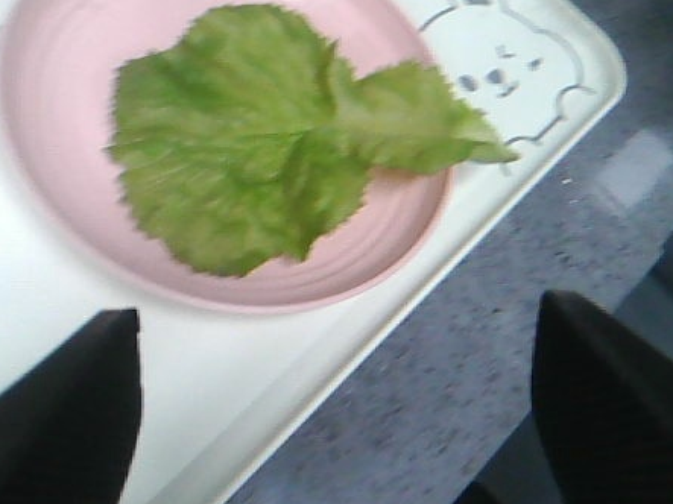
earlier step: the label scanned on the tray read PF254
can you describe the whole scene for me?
a pink round plate holding a crinkled green leaf sits on a white tray with a cartoon animal face drawn near one corner. the tray rests on a dark speckled surface. two black gripper fingers poke in from the lower left and lower right.
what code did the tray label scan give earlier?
it was PF254
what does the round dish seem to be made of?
it looks like it's made of smooth plastic.
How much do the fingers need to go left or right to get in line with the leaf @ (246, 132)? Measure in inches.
For the leaf @ (246, 132): 1.3 inches to the left.
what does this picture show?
a green lettuce leaf lies on a pink plate on a white tray, with two dark gripper fingers at the bottom of the view.
